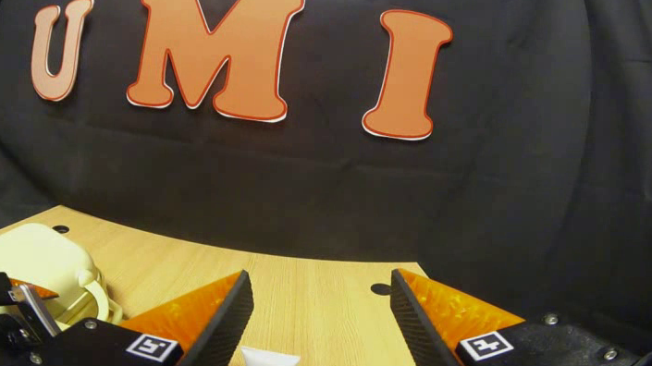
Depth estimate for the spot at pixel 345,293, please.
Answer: 60 centimeters
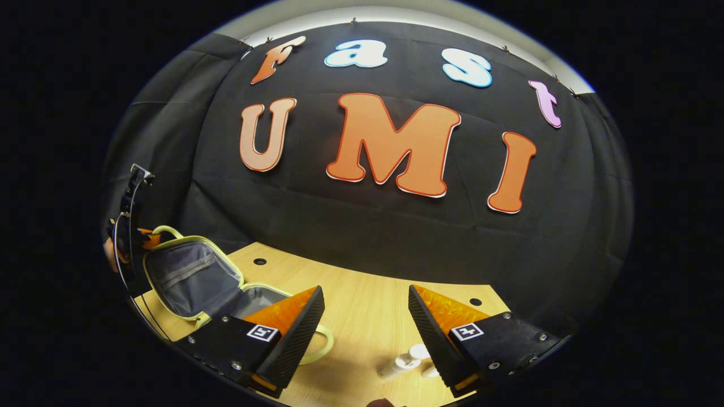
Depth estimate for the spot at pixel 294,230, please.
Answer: 63 centimeters
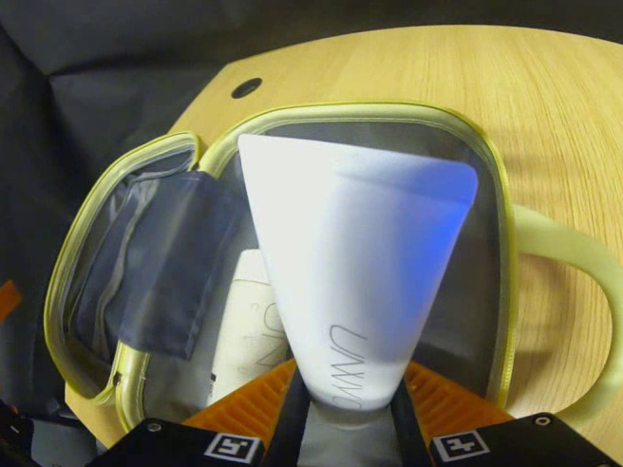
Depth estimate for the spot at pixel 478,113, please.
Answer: 23 centimeters
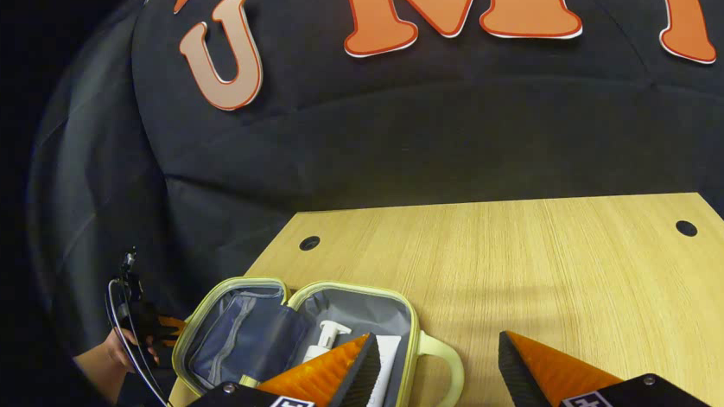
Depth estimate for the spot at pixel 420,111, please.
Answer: 37 centimeters
